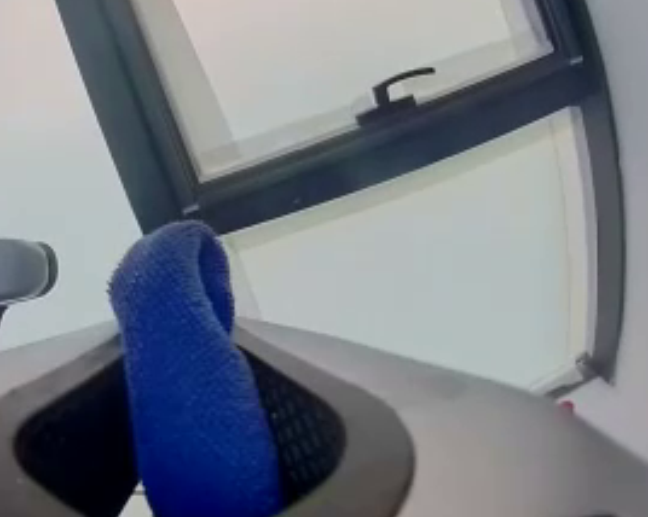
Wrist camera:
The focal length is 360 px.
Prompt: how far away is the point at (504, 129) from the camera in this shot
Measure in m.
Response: 0.678 m or so.

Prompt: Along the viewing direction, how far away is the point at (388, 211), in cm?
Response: Somewhere near 77.0 cm.

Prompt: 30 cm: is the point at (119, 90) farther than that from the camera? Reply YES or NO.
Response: YES

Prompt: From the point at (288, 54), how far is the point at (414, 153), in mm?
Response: About 296 mm apart.

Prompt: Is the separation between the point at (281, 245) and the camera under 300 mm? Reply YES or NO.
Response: NO

